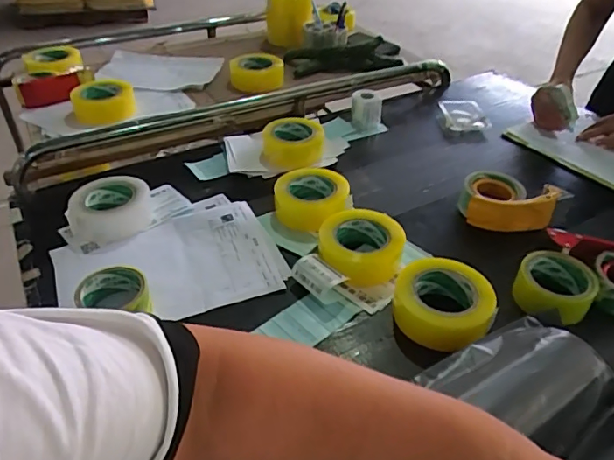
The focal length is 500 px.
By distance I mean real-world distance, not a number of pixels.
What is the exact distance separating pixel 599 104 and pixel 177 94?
1.14m

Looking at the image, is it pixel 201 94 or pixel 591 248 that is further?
pixel 201 94

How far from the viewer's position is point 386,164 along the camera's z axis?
3.499 ft

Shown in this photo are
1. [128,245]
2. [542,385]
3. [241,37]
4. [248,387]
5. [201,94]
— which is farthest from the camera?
[241,37]

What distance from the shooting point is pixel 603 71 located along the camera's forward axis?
53.37 inches

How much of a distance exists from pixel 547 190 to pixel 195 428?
741 millimetres

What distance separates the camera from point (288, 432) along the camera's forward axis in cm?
30.6

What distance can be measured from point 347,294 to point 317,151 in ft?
1.30

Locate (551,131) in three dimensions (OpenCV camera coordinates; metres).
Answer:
(0.564, -0.227, 1.149)

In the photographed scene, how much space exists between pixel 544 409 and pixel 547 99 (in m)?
0.84

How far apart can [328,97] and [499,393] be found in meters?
0.91

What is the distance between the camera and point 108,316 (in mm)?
286

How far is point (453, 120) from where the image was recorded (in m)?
1.21

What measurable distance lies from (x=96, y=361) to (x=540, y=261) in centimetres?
68.7

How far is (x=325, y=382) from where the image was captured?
314 mm

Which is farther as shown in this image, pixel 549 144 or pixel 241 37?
pixel 241 37

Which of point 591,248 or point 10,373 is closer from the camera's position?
point 10,373

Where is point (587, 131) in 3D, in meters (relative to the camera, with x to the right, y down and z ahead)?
(0.622, -0.218, 1.104)

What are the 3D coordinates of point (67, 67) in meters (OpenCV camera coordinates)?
(-0.527, -0.357, 1.096)

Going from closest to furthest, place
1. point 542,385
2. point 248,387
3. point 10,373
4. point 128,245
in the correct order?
point 10,373 → point 248,387 → point 542,385 → point 128,245

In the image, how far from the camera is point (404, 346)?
67.1 cm

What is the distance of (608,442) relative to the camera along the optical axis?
50.2 centimetres

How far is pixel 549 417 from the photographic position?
505 millimetres
